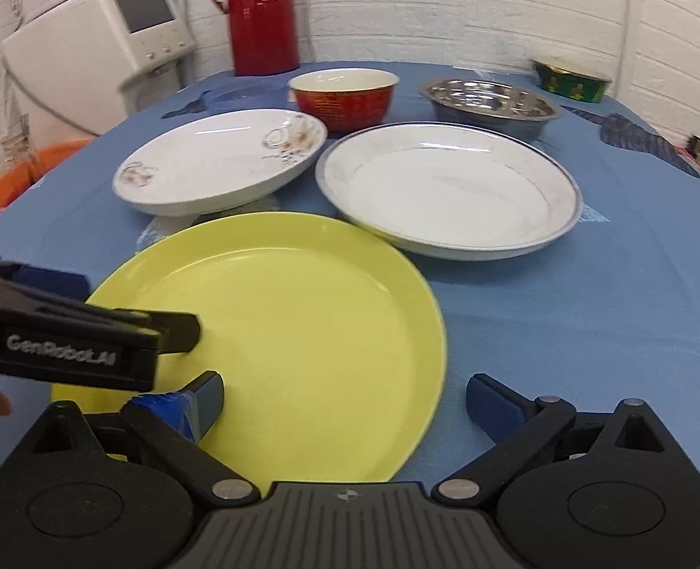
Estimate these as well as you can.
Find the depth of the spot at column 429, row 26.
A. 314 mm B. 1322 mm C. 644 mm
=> C.
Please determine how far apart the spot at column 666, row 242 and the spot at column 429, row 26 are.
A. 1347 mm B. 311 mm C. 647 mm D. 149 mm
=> C.
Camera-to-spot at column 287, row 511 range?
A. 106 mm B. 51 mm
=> B.
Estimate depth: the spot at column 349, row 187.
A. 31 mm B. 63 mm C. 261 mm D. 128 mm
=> C.
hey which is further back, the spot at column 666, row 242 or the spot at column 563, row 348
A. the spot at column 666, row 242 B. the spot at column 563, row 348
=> A.
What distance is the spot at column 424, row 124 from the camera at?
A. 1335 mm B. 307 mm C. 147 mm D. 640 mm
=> B.
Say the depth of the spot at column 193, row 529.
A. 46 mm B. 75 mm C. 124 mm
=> A.
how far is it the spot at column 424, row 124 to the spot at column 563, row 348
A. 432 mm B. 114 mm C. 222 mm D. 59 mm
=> C.
